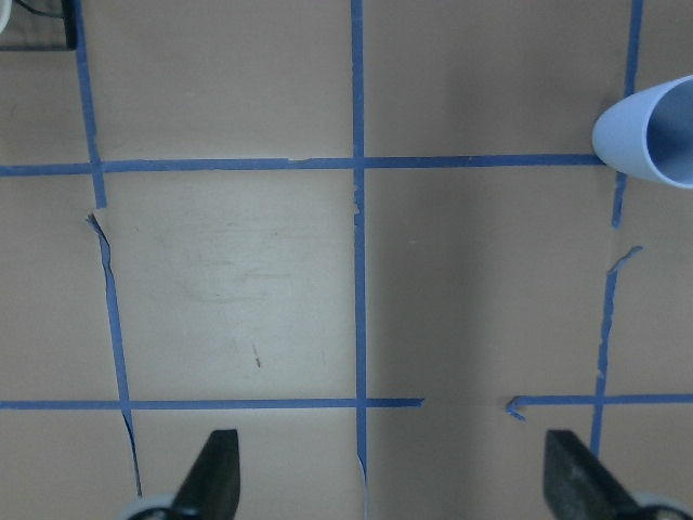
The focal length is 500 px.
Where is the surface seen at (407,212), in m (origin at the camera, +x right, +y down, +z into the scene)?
(0.055, -0.046, 0.470)

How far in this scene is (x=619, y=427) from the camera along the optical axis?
1.695 feet

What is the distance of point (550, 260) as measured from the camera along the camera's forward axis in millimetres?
479

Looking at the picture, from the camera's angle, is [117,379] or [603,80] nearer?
[603,80]

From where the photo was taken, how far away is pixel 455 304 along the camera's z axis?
1.606 ft

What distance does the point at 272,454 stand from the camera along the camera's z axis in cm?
52.5

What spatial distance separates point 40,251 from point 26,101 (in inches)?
5.43

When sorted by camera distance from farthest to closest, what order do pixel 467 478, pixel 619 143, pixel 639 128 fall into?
pixel 467 478 > pixel 619 143 > pixel 639 128

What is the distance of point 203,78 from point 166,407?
12.78 inches

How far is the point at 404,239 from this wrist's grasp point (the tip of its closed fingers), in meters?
0.33

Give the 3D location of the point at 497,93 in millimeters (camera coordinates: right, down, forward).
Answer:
(132, -150, 446)

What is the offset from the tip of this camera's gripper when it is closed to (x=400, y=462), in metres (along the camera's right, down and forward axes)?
(0.041, 0.152, 0.367)

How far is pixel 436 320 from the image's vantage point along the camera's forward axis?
49.3 centimetres

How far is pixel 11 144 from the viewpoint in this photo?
1.498 ft

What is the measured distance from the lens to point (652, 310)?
49.0cm

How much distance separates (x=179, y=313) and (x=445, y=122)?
1.020 feet

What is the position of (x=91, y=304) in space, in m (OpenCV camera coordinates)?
(-0.252, 0.042, 0.491)

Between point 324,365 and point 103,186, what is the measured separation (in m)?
0.27

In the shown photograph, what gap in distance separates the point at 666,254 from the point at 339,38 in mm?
365

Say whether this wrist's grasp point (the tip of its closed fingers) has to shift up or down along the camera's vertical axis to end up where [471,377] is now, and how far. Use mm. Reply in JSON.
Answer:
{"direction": "down", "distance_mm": 59}

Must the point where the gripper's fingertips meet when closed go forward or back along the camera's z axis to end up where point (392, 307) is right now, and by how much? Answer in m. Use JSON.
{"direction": "forward", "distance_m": 0.330}

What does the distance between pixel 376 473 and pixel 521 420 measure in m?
0.16

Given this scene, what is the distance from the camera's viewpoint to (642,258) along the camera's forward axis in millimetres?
479

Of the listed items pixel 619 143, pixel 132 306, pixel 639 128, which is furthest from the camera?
pixel 132 306

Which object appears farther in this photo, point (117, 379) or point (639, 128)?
point (117, 379)

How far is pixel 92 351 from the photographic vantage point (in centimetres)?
50.1

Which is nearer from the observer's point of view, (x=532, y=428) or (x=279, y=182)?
(x=279, y=182)
